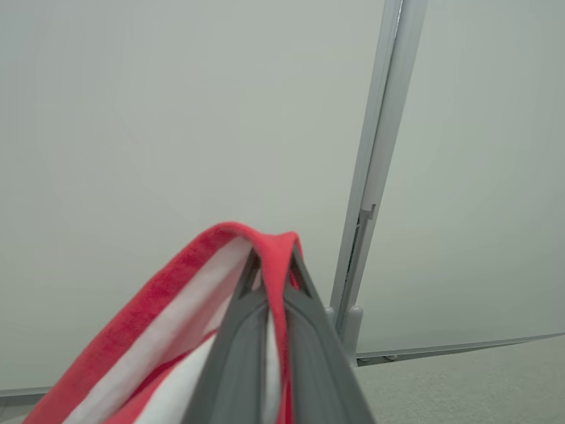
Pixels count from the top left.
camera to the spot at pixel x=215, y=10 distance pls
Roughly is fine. 46 centimeters
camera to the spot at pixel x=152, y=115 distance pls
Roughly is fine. 49 centimeters
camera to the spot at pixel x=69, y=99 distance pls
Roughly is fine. 45 centimeters
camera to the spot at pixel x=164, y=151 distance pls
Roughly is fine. 51 centimeters
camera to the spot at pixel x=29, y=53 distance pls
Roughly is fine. 42 centimeters
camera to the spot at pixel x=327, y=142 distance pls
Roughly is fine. 58 centimeters
